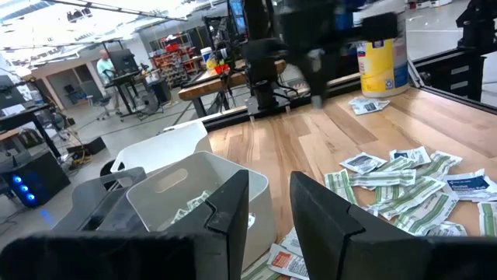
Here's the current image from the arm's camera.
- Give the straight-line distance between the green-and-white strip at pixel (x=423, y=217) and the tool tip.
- 23.8 cm
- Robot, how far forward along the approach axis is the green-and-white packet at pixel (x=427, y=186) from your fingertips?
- 16.7 cm
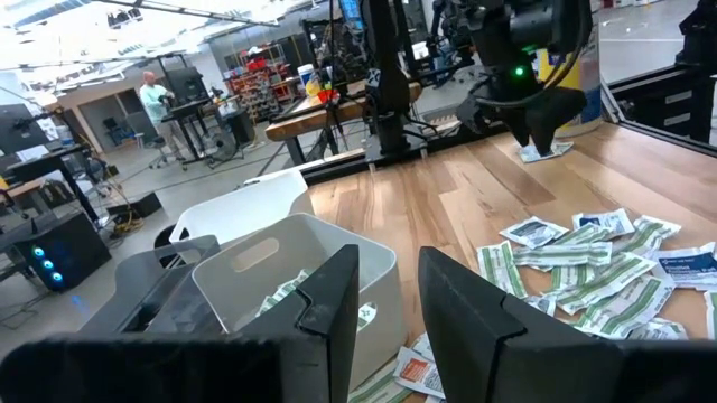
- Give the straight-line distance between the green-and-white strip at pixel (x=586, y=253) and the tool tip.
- 28.4 cm
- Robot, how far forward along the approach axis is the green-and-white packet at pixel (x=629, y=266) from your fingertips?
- 16.3 cm
